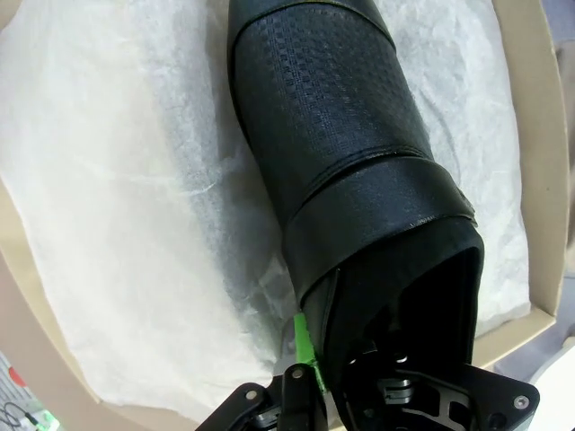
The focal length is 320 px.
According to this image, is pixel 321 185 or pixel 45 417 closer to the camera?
pixel 321 185

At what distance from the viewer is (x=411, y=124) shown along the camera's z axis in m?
0.105

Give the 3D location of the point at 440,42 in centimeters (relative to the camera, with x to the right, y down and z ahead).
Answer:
(8.0, -10.3, 14.3)

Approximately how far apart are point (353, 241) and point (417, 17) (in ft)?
0.443

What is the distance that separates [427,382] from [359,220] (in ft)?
0.179

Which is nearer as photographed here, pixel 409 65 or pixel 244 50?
pixel 244 50

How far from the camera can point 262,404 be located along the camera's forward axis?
95 mm

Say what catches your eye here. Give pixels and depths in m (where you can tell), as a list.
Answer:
- box wall (530, 135)
- shoe (332, 118): 0.099 m

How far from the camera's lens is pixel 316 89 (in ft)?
0.332

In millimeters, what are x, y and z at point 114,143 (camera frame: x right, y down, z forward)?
(-96, -48, 151)

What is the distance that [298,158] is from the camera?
0.341ft

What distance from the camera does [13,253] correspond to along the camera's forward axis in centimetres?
18.4

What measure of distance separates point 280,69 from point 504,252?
18.1 centimetres

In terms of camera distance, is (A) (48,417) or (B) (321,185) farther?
(A) (48,417)

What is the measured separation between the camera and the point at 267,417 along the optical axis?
0.094 metres

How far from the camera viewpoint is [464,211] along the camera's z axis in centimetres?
9.2

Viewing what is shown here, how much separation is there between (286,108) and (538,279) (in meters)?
0.222

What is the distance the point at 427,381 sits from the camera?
8.7 centimetres
